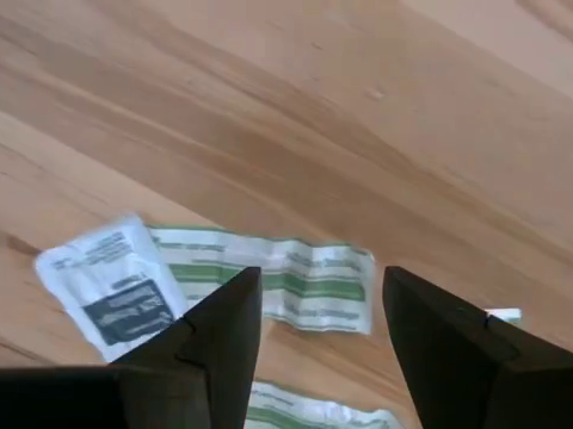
Prompt: Please estimate the fingertips' distance from the squarish white packet at pixel [105, 273]. (in centimetres) No need to be exact.
Response: Around 9 centimetres.

Prompt: need to line the fingers up with the green-and-white strip at pixel [282, 410], which way, left or right?
Response: Left.

Prompt: In the gripper's frame of reference, is the green-and-white strip at pixel [282, 410] up or down from the jaws' axis, and how much? (in centimetres) No need to be exact.
Response: 7 centimetres down.

Prompt: Give me the fingertip distance to the green-and-white packet at pixel [316, 275]. (in centimetres) No need to be exact.
Response: Around 3 centimetres.

Prompt: Estimate the distance between the camera and the green-and-white strip at pixel [282, 410]. (in centimetres) No need to be exact.
Response: Around 16 centimetres.

